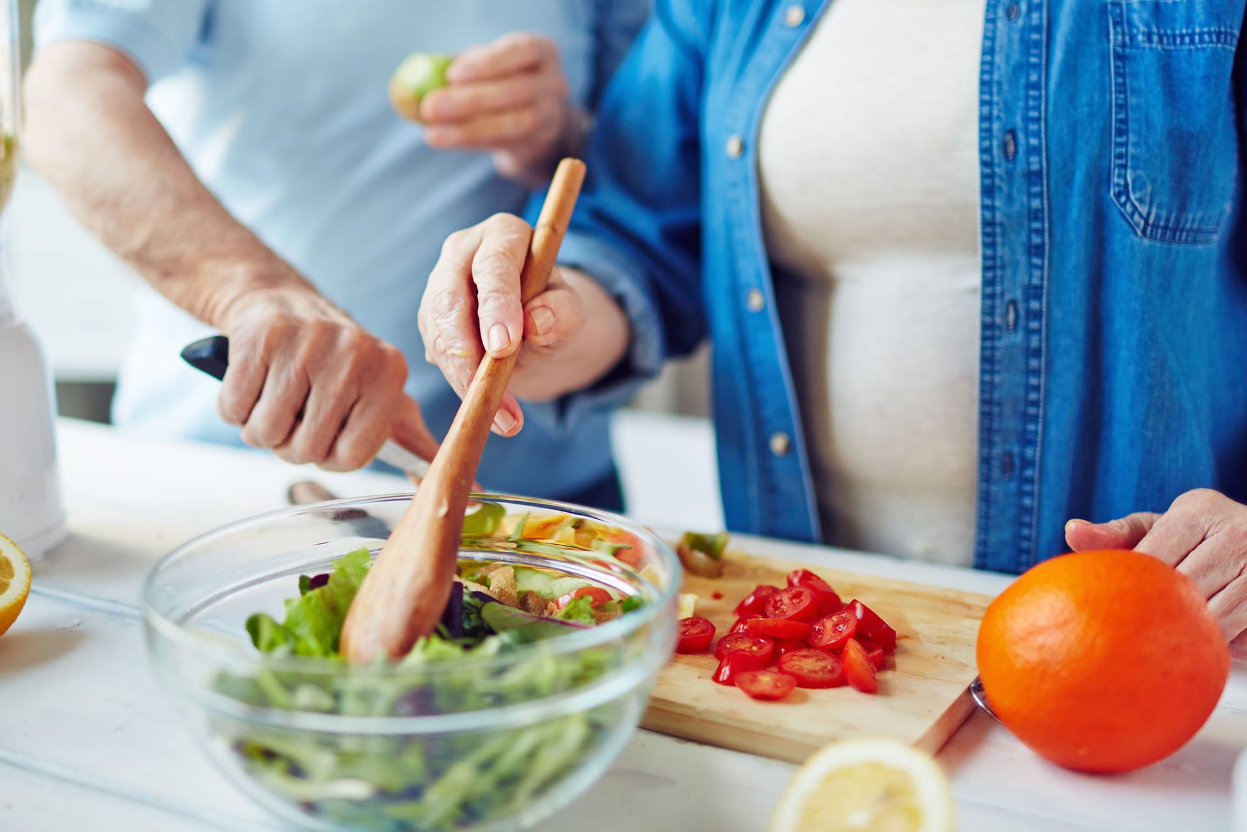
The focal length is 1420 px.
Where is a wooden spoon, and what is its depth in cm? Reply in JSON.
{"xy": [447, 480], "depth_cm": 66.2}
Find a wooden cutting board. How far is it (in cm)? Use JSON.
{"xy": [838, 710], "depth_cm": 68.1}
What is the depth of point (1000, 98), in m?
0.902
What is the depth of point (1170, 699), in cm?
61.0
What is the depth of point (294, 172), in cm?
118.6
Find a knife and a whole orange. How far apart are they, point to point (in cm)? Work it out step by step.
Knife: pixel (217, 368), depth ~ 83.8 cm
Whole orange: pixel (1103, 660), depth ~ 60.6 cm
Gap in the image plane ~ 46.3 cm
Depth gap = 83.8 - 60.6 = 23.2 cm
Total distance = sqrt(gap in the image plane**2 + depth gap**2) = sqrt(46.3**2 + 23.2**2) = 51.8 cm
